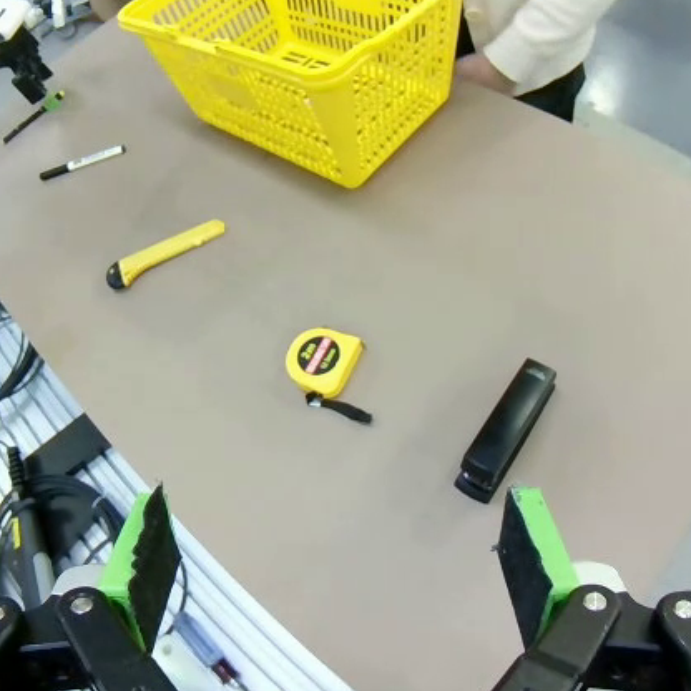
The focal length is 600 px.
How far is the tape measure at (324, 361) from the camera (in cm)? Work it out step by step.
Real size ≈ 7.2 cm
Opposite edges: (321, 330), (330, 409)
Size in pixels = √((330 - 321)² + (409 - 330)²) = 80 px
Distance = focal length · real size / size in pixels = 600 · 7.2 / 80 = 54.0 cm
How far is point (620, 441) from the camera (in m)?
0.456
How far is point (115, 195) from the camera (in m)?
0.734
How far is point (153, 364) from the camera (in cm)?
58.6
